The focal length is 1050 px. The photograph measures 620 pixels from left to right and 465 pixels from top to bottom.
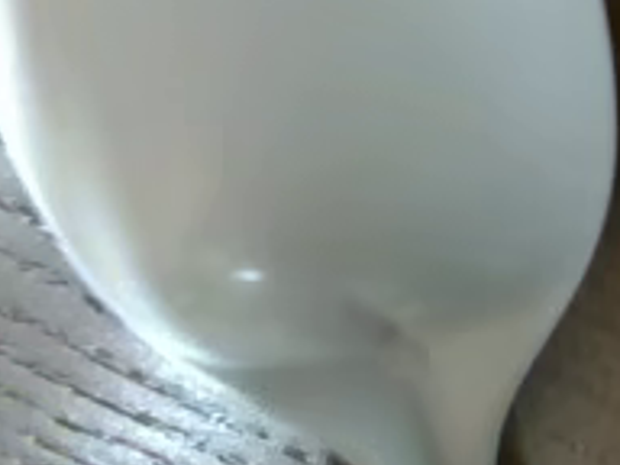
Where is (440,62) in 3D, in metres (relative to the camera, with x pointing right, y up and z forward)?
(0.008, 0.010, 0.065)

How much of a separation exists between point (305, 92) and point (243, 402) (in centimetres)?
2.9

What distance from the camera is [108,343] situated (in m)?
0.083

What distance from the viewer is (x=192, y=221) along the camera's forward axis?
0.236ft

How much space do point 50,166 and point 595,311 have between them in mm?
40

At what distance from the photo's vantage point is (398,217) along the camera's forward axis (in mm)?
70

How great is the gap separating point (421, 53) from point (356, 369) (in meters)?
0.025

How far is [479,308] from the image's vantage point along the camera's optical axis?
7.4 cm

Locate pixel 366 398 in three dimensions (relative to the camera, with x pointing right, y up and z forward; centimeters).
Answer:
(0.5, -1.3, 7.9)

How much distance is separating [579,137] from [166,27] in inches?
1.05

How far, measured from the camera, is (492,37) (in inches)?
2.50

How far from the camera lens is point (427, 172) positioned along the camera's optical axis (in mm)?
68

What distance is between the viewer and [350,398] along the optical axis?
0.260ft

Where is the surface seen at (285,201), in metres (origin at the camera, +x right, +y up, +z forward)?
(-0.001, 0.002, 0.070)

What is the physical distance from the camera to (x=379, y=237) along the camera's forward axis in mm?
71

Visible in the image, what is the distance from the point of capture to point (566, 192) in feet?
0.226
